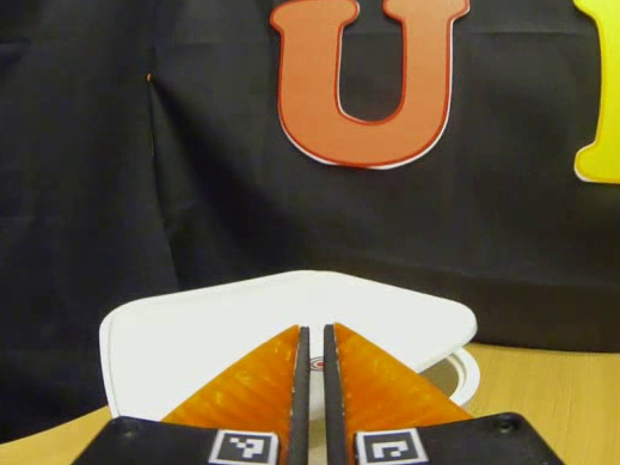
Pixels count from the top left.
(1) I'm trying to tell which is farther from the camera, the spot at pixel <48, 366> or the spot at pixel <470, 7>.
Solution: spot at pixel <48, 366>
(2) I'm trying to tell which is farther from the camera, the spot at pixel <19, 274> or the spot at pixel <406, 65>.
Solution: spot at pixel <19, 274>
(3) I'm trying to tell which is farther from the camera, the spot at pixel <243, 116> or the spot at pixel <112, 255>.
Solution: spot at pixel <112, 255>
